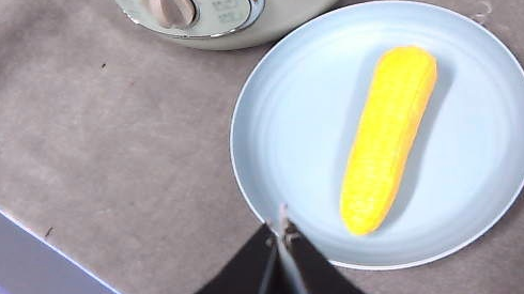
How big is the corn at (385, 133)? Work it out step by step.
Real size ≈ 12.9 cm
Opposite edges: (353, 232), (414, 47)
Apparent size = √((414 - 353)² + (232 - 47)²) = 195 px
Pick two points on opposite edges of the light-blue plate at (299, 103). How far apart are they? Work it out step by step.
Real size ≈ 19.7 cm
Opposite edges: (263, 58), (509, 204)
Apparent size = √((509 - 263)² + (204 - 58)²) = 286 px
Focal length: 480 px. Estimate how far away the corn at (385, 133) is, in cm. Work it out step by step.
Depth = focal length · real size / apparent size = 480 · 12.9 / 195 = 31.8 cm
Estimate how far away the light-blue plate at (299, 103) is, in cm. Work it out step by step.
Depth = focal length · real size / apparent size = 480 · 19.7 / 286 = 33.1 cm
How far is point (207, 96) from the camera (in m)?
0.400
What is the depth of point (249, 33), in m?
0.365
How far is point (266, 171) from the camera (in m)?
0.345
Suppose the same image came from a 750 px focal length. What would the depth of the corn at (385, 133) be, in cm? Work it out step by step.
Depth = focal length · real size / apparent size = 750 · 12.9 / 195 = 49.6 cm
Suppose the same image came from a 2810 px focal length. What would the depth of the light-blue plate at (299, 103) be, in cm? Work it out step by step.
Depth = focal length · real size / apparent size = 2810 · 19.7 / 286 = 193.6 cm
